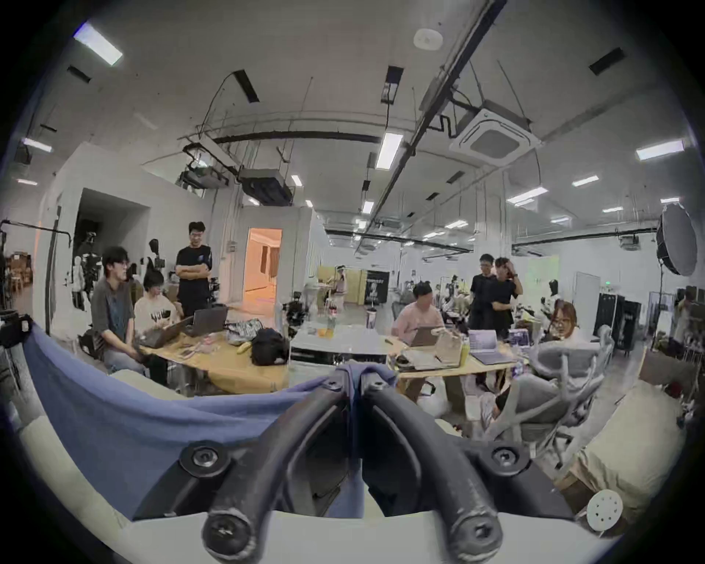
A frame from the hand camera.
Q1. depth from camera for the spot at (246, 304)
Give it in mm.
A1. 5669 mm

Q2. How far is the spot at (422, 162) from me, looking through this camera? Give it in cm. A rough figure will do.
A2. 590 cm

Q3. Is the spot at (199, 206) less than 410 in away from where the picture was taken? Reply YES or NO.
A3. YES

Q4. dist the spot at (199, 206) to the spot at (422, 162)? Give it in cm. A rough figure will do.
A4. 694 cm

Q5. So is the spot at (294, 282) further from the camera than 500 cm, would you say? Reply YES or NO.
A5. YES

